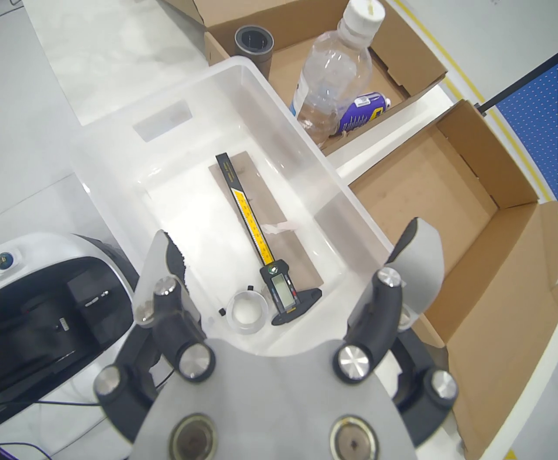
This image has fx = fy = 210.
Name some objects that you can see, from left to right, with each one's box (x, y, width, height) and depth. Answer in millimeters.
- translucent plastic bin: [73, 58, 316, 296]; 263 mm
- open cardboard box: [166, 0, 281, 155]; 351 mm
- brown cardboard strip: [209, 152, 114, 139]; 281 mm
- dark gray cup: [235, 25, 39, 54]; 270 mm
- clear plastic bottle: [290, 0, 95, 146]; 178 mm
- purple bottle: [333, 92, 58, 43]; 300 mm
- open cardboard box: [350, 101, 208, 358]; 258 mm

